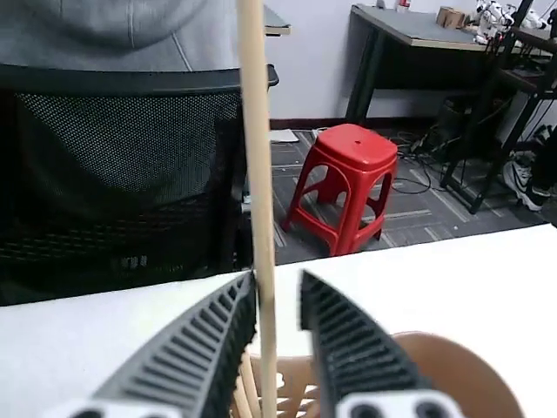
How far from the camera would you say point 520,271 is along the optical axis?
482mm

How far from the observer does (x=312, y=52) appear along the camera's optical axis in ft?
6.91

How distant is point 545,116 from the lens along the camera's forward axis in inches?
80.03

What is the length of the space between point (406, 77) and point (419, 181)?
62.7cm

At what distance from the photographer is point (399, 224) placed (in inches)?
67.46

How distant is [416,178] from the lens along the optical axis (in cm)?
199.1

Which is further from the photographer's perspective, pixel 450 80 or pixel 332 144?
pixel 450 80

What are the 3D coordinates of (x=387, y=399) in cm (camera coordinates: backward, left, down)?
(-7.5, -2.2, 3.7)

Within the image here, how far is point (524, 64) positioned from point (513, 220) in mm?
697

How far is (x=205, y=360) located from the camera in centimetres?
8.7

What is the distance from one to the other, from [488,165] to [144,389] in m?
2.43

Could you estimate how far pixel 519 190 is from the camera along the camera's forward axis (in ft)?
6.24

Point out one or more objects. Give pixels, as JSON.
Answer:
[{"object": "upright chopstick", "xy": [258, 175]}]

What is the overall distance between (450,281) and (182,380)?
43.7 centimetres

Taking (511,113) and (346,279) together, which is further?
(511,113)

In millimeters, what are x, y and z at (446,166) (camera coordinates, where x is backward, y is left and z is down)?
(-2104, -935, -196)

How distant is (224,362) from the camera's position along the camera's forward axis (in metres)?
0.09

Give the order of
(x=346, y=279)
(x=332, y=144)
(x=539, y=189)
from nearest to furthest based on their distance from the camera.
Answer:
(x=346, y=279), (x=332, y=144), (x=539, y=189)
